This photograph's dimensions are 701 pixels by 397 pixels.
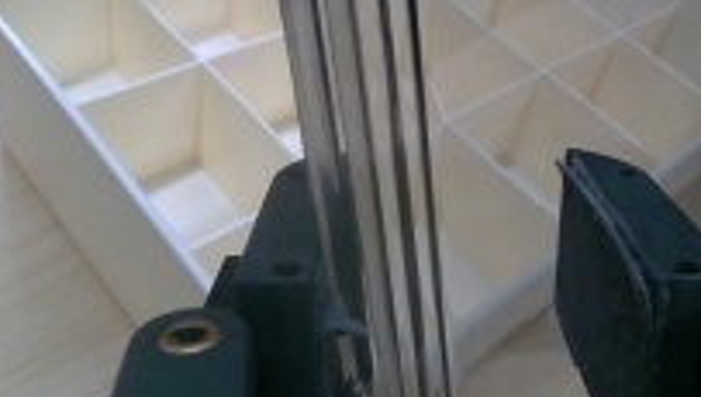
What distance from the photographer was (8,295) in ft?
0.774

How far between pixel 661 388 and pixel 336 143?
4.0 cm

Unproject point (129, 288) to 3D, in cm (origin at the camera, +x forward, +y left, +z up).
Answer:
(22.1, 6.4, -2.6)

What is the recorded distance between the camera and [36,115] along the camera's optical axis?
0.704 ft

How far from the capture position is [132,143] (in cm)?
25.4

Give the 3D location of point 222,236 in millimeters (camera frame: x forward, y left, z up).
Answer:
(210, 35, -10)

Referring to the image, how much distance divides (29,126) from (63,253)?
45 mm

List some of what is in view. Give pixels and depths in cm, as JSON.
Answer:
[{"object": "cream plastic divided tray", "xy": [84, 29], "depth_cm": 28.3}]

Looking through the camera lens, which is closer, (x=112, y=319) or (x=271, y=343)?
(x=271, y=343)

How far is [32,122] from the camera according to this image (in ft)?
0.727

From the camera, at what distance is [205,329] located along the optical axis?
0.073 metres

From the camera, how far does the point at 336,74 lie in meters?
0.070

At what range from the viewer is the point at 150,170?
0.881ft

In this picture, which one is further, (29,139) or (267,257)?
(29,139)

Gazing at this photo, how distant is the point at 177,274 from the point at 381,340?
0.337 ft

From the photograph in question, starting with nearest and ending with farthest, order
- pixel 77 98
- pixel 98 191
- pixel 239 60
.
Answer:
pixel 98 191, pixel 239 60, pixel 77 98

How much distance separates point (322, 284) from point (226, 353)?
0.046 feet

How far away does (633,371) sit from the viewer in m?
0.075
